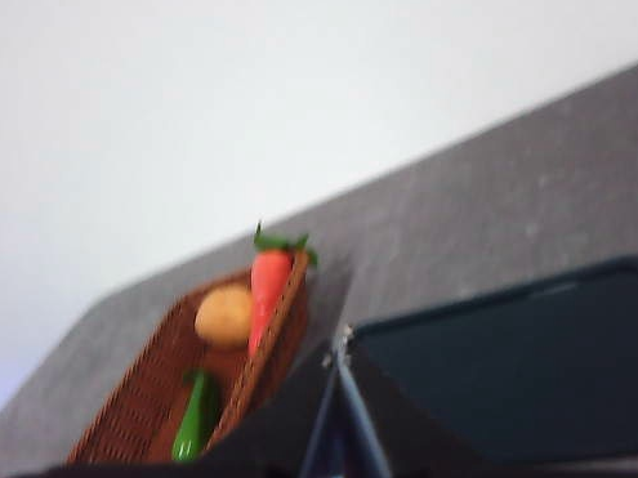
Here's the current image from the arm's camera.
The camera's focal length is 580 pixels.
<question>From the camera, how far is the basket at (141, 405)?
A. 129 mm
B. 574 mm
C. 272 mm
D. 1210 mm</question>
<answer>B</answer>
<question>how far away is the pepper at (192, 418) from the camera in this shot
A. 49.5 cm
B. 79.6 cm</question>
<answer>A</answer>
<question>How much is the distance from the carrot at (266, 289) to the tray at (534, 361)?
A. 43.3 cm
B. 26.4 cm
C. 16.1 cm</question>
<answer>B</answer>
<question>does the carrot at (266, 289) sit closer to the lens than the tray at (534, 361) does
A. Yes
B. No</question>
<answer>B</answer>
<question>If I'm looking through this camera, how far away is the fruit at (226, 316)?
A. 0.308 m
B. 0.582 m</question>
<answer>B</answer>
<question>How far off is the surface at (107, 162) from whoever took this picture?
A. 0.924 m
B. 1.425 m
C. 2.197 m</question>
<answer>A</answer>
